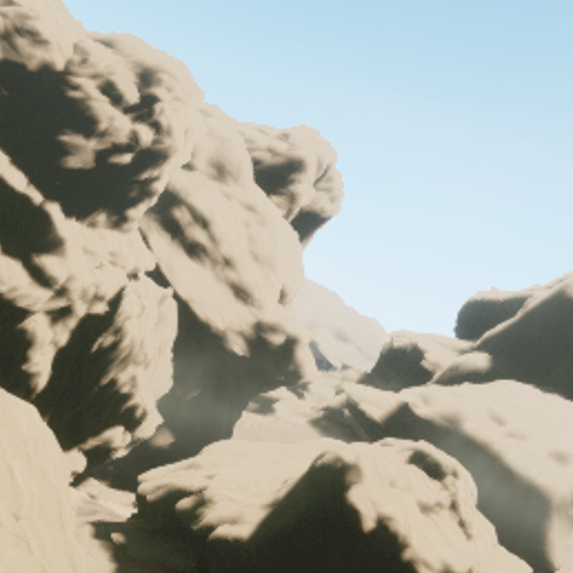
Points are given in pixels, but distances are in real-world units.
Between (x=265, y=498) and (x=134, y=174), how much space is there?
30159mm

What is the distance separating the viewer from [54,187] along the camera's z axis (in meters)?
59.7

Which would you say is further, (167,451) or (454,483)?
(167,451)

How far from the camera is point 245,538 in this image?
46.7 metres

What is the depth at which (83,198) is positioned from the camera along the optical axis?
62.2m

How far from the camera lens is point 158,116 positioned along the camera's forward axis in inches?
2574

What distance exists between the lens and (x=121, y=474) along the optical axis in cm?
7465

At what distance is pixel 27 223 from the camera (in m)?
58.6

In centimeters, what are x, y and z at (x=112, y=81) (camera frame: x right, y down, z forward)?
(-1532, -1891, 6427)

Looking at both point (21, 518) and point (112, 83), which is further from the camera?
point (112, 83)

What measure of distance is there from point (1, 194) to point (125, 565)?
2806 cm

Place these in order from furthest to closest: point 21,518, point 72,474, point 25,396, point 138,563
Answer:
point 72,474 > point 25,396 > point 138,563 > point 21,518

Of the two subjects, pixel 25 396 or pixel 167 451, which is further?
pixel 167 451

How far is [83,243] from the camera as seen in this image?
201 feet

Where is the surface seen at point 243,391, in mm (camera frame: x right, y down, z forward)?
(-4180, 10909, 83808)

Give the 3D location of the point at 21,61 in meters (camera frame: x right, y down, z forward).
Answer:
(-22.09, -19.58, 61.37)

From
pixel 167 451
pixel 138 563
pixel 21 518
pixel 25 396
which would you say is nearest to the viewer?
pixel 21 518

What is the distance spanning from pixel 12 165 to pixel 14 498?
1369 inches

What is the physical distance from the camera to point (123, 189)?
6461cm

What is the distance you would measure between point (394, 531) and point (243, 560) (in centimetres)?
920

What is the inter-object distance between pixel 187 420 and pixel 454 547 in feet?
128

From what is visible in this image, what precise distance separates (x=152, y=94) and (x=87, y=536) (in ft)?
119

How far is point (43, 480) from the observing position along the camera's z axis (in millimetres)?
31208
